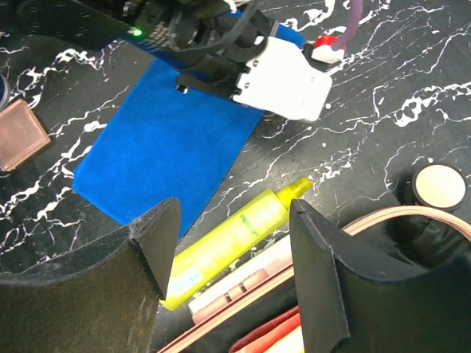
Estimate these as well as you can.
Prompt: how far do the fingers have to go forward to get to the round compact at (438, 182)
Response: 0.129 meters

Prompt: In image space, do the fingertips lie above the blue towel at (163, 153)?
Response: No

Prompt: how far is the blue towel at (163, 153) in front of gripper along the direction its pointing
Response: 0.197 meters

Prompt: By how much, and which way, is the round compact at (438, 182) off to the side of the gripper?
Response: Right 0.203 meters

